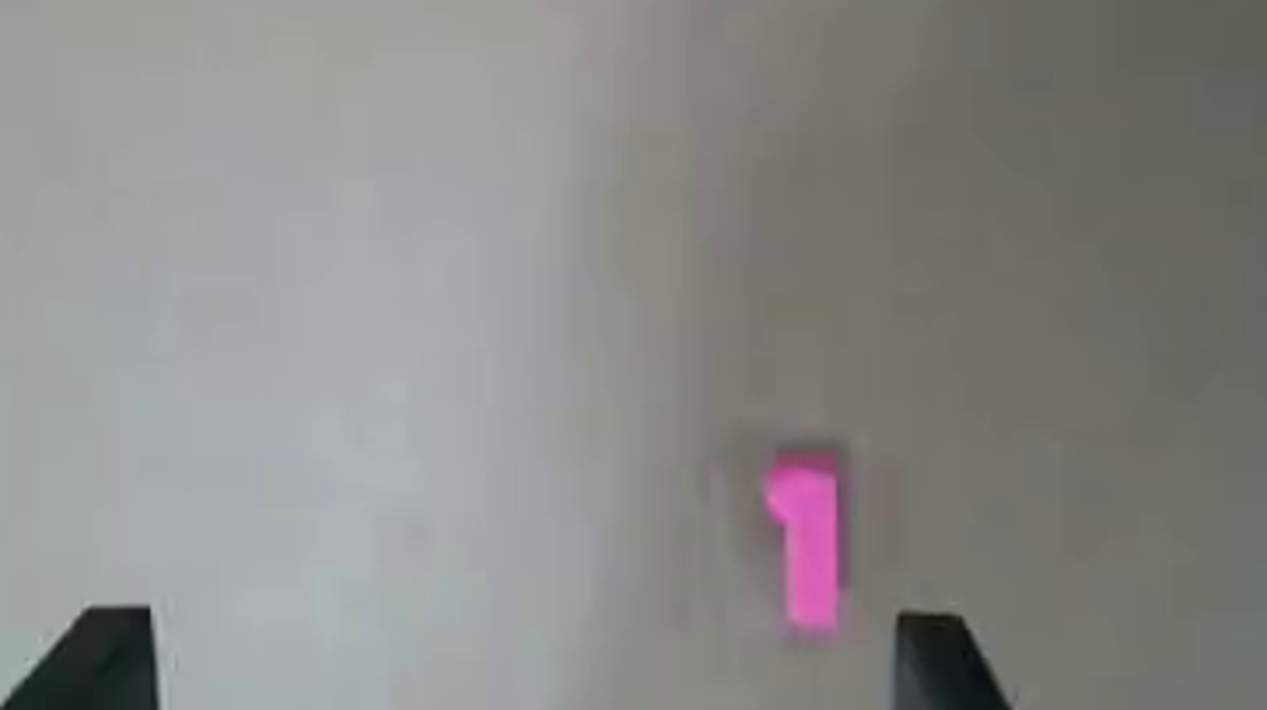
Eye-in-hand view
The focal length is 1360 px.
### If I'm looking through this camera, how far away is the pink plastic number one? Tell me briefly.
Around 12.2 inches.

